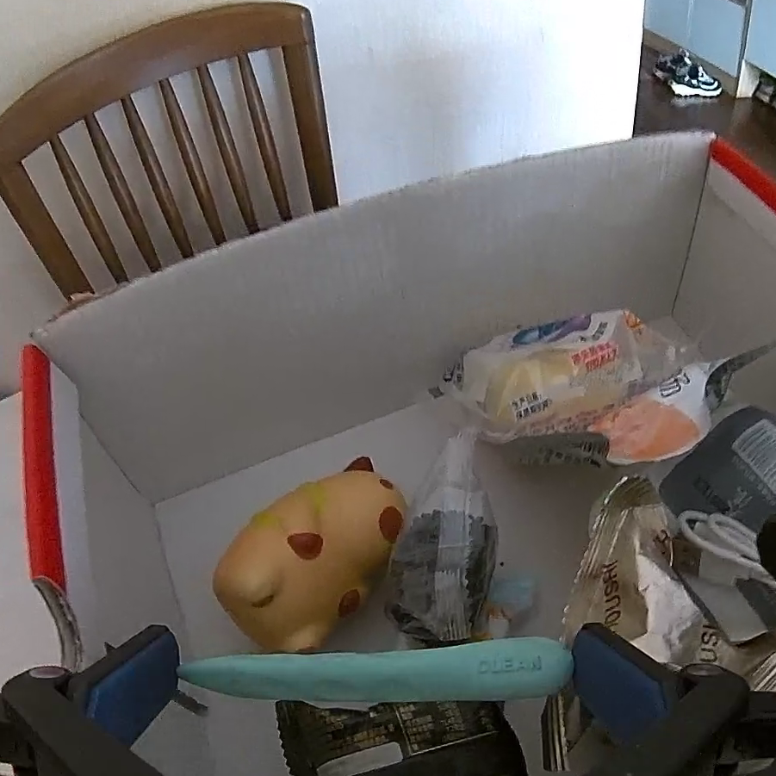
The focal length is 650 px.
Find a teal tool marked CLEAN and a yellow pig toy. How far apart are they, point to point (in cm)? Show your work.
Teal tool marked CLEAN: pixel (374, 672), depth ~ 14.1 cm
Yellow pig toy: pixel (309, 564), depth ~ 20.2 cm
Gap across the image ~ 2.6 cm
Depth gap = 20.2 - 14.1 = 6.1 cm
Distance = sqrt(gap across the image**2 + depth gap**2) = sqrt(2.6**2 + 6.1**2) = 6.6 cm
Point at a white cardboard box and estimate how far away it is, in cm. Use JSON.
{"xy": [382, 284], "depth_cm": 22.6}
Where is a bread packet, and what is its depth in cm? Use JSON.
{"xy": [554, 379], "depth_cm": 21.3}
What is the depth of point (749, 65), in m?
1.755
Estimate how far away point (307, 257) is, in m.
0.205
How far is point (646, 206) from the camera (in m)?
0.233
